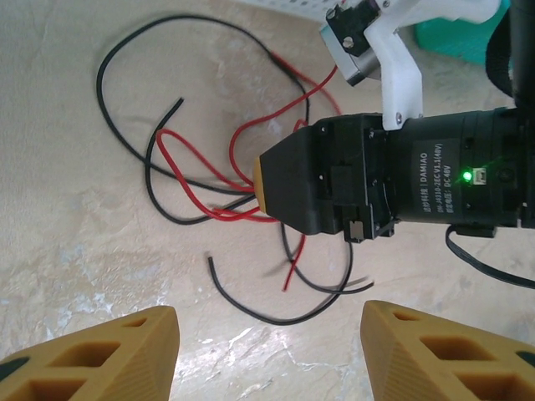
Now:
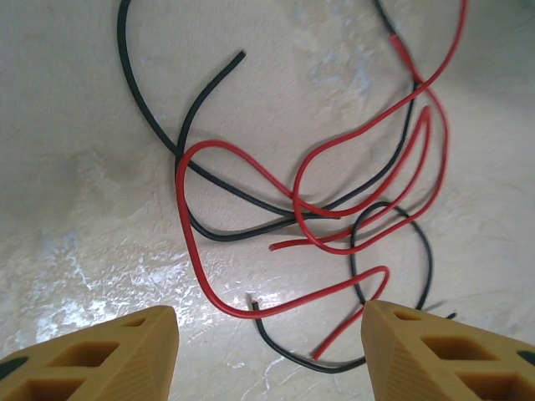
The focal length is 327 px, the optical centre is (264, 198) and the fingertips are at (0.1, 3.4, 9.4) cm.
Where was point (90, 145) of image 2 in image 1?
[90, 186]
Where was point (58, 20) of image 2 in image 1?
[66, 112]
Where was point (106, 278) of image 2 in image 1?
[104, 276]
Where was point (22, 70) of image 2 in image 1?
[45, 144]
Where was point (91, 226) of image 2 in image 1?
[92, 240]
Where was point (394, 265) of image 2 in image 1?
[323, 257]
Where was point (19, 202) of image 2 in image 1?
[45, 227]
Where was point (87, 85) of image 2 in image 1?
[86, 149]
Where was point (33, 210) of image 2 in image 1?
[54, 231]
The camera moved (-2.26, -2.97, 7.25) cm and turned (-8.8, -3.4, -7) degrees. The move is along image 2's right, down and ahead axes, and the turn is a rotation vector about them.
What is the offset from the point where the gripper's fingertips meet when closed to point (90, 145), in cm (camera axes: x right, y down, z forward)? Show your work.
Same point in image 1: (90, 186)
Lens distortion: small
Corrected for the turn = (90, 186) rotated by (8.8, 3.4, 7) degrees = (116, 116)
Parallax in y = 116 - 145 = -29 px
Pixels from centre = 116 - 198 = -82 px
Depth = (focal length * move down - pixels from centre * move ahead) / parallax = (327 * (-2.97) - (-82) * 7.25) / (-29) = (-971.19 - (-594.5)) / (-29) = -376.69 / (-29) = 13.0 cm
Right of the camera = (x - centre x) * depth / focal length = (90 - 264) * 13.0 / 327 = -6.9 cm
Down from the camera = (y - centre y) * depth / focal length = (145 - 198) * 13.0 / 327 = -2.1 cm
Offset = (right, down, depth) - fingertips = (-6.9, -2.1, 13.0) - (0.1, 3.4, 9.4) = (-7.0, -5.5, 3.6) cm
Would closing now pinch that exact spot? no
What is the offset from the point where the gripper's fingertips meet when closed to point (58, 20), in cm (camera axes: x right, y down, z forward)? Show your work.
Same point in image 1: (66, 112)
Lens distortion: small
Corrected for the turn = (66, 112) rotated by (8.8, 3.4, 7) degrees = (96, 36)
Parallax in x = 96 - 58 = 38 px
Pixels from centre = 96 - 264 = -168 px
Depth = (focal length * move right - pixels from centre * move ahead) / parallax = (327 * (-2.26) - (-168) * 7.25) / 38 = (-739.02 - (-1218)) / 38 = 478.98 / 38 = 12.6 cm
Right of the camera = (x - centre x) * depth / focal length = (58 - 264) * 12.6 / 327 = -7.9 cm
Down from the camera = (y - centre y) * depth / focal length = (20 - 198) * 12.6 / 327 = -6.9 cm
Offset = (right, down, depth) - fingertips = (-7.9, -6.9, 12.6) - (0.1, 3.4, 9.4) = (-8.0, -10.3, 3.2) cm
Would closing now pinch that exact spot? no
